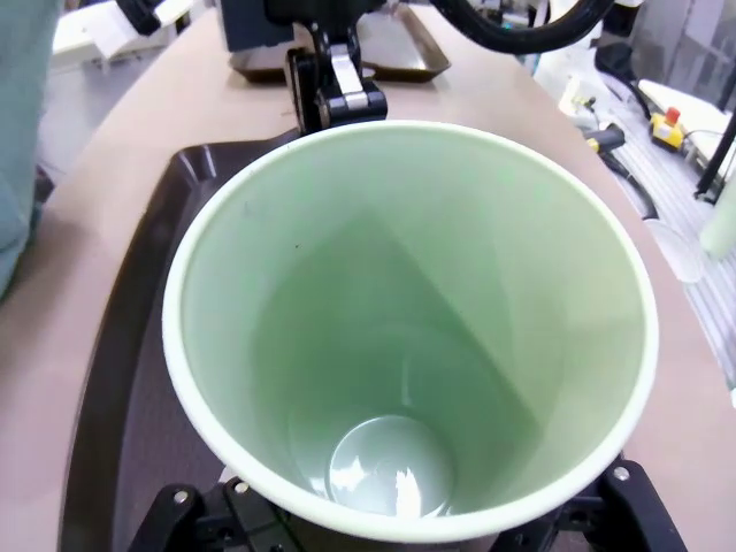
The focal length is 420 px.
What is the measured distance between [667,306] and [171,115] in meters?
0.538

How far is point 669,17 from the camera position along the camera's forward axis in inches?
96.22

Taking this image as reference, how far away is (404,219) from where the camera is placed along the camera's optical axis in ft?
0.427

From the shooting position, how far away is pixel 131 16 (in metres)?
0.146

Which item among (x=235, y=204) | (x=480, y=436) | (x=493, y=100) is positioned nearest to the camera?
(x=235, y=204)

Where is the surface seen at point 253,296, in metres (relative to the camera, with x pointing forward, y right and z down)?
(0.114, -0.031, 0.004)

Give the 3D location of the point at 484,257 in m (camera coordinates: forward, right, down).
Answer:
(0.127, 0.037, -0.008)

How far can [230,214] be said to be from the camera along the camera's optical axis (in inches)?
3.93

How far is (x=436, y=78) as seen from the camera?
513 mm

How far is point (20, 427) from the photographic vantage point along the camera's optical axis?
187 millimetres

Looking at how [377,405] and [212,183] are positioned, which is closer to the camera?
[377,405]

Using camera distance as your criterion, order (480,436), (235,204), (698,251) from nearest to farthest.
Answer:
(235,204), (480,436), (698,251)

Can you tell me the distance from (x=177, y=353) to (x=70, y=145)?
2.664 m

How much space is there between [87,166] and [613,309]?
18.02 inches

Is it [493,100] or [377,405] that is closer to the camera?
[377,405]

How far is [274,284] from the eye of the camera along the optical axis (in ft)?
0.399

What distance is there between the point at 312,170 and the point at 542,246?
0.068 meters

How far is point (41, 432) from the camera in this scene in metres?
0.188

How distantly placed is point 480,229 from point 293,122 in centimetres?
34.4

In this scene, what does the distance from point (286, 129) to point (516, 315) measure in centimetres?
34.8

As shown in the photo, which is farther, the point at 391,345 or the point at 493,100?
the point at 493,100

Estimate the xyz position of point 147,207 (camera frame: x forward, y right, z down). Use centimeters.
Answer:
(27.2, -15.9, -5.4)

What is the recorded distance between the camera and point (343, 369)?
0.164m
